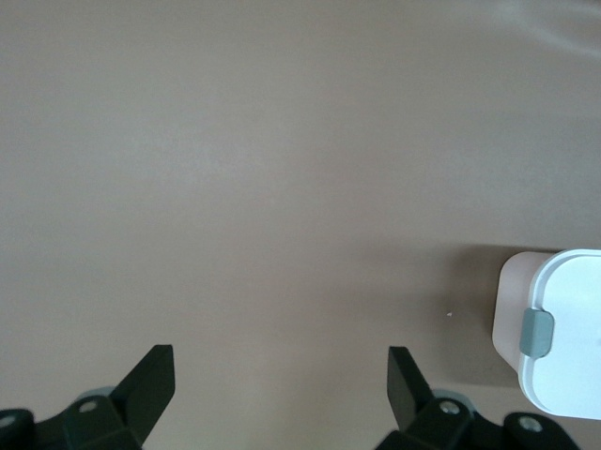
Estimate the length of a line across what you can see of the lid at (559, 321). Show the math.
Physical size ≈ 22.5 cm
Edge pixels: (559, 253), (559, 414)
Apparent size = 414 − 253 = 161 px
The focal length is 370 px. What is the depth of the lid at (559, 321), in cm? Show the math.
Distance = focal length × physical size / apparent size = 370 × 22.5 / 161 = 51.7 cm
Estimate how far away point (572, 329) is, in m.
0.492
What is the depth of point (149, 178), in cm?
62.5
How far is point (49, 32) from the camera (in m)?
0.606
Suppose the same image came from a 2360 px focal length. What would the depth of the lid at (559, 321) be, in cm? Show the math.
Distance = focal length × physical size / apparent size = 2360 × 22.5 / 161 = 329.8 cm
